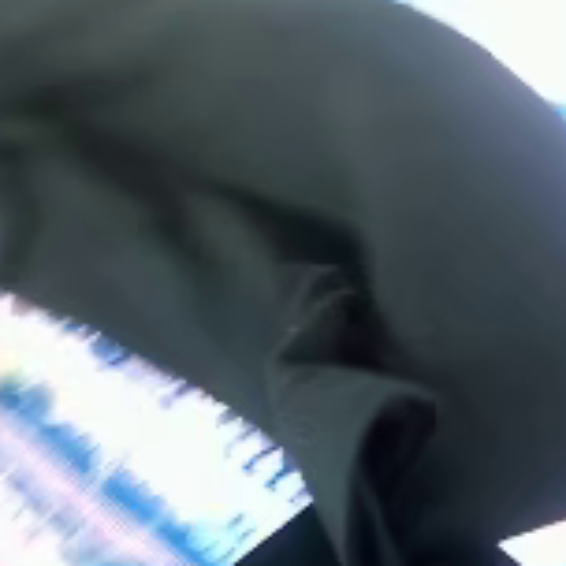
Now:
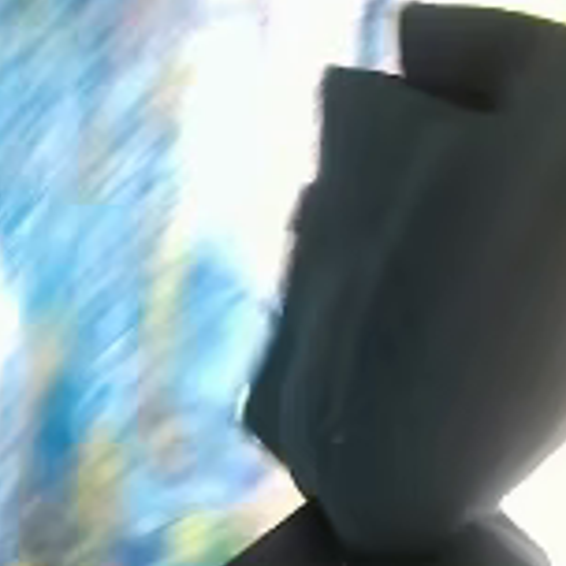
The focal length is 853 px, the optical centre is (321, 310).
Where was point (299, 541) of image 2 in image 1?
on the gripper
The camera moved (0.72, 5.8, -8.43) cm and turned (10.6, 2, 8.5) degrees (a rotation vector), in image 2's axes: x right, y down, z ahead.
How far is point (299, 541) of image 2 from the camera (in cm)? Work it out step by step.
Match in image 1: it moves with the camera, so can't triangulate
Estimated depth ≈ 15.2 cm
